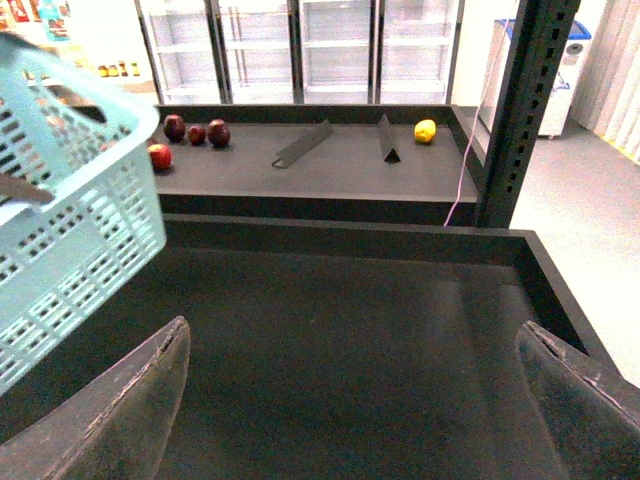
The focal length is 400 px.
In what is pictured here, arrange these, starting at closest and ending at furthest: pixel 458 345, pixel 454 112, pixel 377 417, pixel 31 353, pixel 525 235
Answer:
pixel 31 353 < pixel 377 417 < pixel 458 345 < pixel 525 235 < pixel 454 112

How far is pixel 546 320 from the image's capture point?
621 mm

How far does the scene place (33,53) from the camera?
0.413m

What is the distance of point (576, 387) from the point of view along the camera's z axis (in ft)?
0.259

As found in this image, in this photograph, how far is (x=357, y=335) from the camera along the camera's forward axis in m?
0.635

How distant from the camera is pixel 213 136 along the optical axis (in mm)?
1292

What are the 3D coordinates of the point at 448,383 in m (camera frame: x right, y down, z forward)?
(0.180, 0.195, 0.558)

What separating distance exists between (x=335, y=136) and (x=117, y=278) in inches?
41.33

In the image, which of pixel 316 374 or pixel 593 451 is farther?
pixel 316 374

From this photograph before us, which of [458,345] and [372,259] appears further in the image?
[372,259]

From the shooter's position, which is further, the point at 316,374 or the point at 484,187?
the point at 484,187

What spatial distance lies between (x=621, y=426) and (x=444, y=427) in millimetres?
489

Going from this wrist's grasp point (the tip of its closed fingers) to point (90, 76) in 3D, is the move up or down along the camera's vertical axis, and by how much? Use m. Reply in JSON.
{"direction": "up", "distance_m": 0.191}

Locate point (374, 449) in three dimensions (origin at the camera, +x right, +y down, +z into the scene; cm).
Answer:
(6.6, 24.9, 48.2)

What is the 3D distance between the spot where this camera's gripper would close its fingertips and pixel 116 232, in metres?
0.356

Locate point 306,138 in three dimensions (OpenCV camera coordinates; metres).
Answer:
(-0.045, -0.343, 1.285)

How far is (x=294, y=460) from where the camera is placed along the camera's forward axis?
472 millimetres

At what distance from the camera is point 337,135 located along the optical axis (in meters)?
1.362

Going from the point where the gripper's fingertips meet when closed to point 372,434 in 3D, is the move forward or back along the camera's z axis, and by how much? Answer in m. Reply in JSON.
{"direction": "forward", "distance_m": 0.397}

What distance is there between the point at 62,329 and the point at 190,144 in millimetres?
1062

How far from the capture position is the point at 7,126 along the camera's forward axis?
18.51 inches

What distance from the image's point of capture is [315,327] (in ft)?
2.132

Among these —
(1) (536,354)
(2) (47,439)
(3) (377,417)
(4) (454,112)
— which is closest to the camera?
(2) (47,439)

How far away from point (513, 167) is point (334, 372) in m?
0.461

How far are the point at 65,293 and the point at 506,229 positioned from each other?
0.707 metres

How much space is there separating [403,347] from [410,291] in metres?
0.134

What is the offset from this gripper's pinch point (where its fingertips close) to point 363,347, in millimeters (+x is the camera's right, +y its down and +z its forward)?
(59, 136, 513)
